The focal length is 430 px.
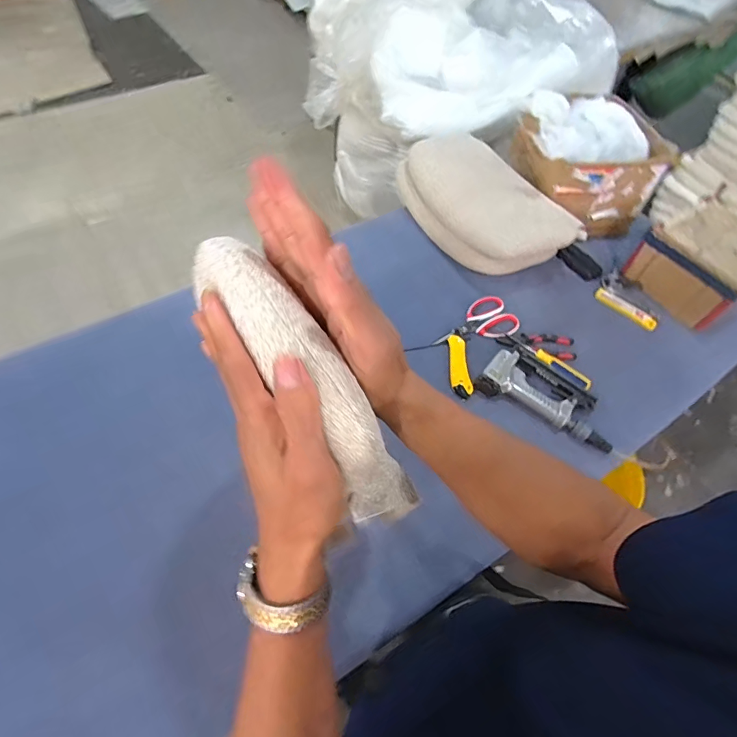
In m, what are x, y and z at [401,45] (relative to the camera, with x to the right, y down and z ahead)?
(0.106, -1.023, 1.376)

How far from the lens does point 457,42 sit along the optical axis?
1353 millimetres

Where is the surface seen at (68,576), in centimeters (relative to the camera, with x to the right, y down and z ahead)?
(-44.5, 30.8, 64.3)

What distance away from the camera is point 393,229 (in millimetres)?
1125

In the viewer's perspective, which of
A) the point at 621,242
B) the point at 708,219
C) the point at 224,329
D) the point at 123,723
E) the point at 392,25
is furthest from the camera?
the point at 392,25

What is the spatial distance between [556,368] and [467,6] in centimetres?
155.3

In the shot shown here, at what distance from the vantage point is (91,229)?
2203mm

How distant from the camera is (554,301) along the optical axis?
98.5 centimetres

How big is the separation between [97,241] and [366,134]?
4.678ft

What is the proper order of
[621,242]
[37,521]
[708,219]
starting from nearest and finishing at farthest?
[37,521]
[708,219]
[621,242]

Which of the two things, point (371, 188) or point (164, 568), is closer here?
point (164, 568)

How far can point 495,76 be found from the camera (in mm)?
1361

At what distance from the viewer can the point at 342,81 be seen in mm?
1517

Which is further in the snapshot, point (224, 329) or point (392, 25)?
point (392, 25)

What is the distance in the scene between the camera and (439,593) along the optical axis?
64.8cm

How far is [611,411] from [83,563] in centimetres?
99.8

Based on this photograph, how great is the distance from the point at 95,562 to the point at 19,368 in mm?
357

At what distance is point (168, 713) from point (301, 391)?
67.0 centimetres

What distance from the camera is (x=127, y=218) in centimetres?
222.7

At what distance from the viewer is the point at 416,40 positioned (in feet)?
4.481

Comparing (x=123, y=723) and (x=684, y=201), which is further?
(x=684, y=201)

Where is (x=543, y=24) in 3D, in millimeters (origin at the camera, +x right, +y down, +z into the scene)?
(619, -1217, 1534)

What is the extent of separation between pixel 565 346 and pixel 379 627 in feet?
2.027
